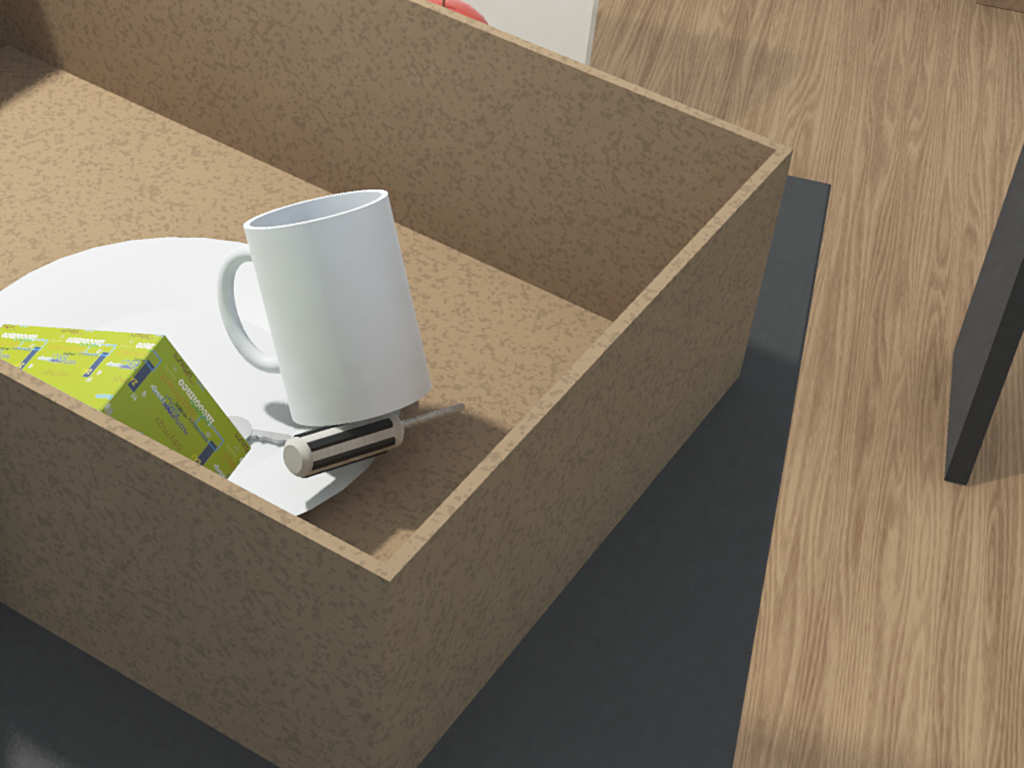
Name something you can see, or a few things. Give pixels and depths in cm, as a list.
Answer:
- screwdriver (350,442): 99.4 cm

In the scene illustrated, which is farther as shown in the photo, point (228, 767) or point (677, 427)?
point (677, 427)

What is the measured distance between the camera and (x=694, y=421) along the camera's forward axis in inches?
42.81

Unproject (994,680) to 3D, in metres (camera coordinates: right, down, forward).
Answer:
(0.571, 0.351, 2.170)

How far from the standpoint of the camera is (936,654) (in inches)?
86.27

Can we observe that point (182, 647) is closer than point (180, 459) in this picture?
No

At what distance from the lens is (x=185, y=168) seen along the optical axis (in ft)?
4.06

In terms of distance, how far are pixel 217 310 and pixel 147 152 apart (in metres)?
0.18

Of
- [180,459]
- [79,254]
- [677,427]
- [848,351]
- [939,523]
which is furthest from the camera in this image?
[848,351]

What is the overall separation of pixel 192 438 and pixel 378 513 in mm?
160

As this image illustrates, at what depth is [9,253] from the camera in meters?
1.15

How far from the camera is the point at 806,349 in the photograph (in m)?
2.59

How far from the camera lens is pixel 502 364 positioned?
1.12 meters

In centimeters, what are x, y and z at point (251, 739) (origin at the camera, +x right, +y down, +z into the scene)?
(-12.6, 17.2, 88.8)

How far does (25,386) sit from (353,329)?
0.682 feet

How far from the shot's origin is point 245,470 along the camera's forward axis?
1025mm

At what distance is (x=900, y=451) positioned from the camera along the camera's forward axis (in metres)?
2.45

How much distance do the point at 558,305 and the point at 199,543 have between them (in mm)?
406
